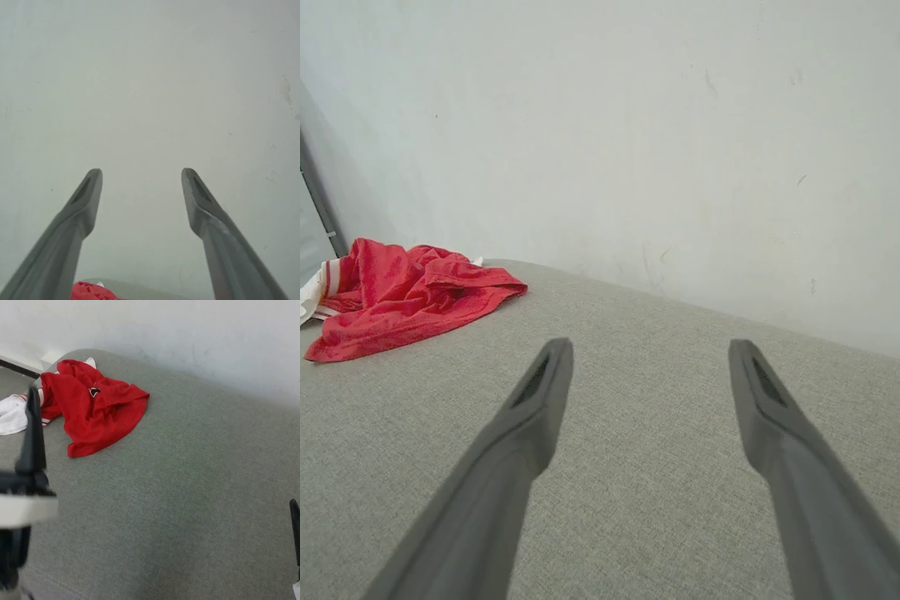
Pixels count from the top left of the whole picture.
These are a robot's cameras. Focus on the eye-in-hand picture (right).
Estimate the camera's range to the garment located at x=405, y=301. Roughly is fine. 47 centimetres
How far is the point at x=416, y=226 from me, looking through this camera? Roughly is fine. 121 centimetres
Determine whether the point at x=475, y=495 is located at a distance greater than 9.2 centimetres from the camera. No
What's the range from the camera to the point at x=350, y=537? Roughly is fine. 24 centimetres
Please determine how far apart the garment located at x=405, y=301 and the point at x=446, y=556 are. Roughly is fine. 46 centimetres
Estimate the distance that separates the point at x=774, y=190 and the point at x=416, y=226. Roughly is fine. 103 centimetres
Estimate the true distance between the point at x=475, y=495 and the point at x=350, y=537. Roughly is fine. 23 centimetres
How far would I have to move to get from the point at x=680, y=395 to the point at x=418, y=85 in a straight line? Roughly is fine. 90 centimetres
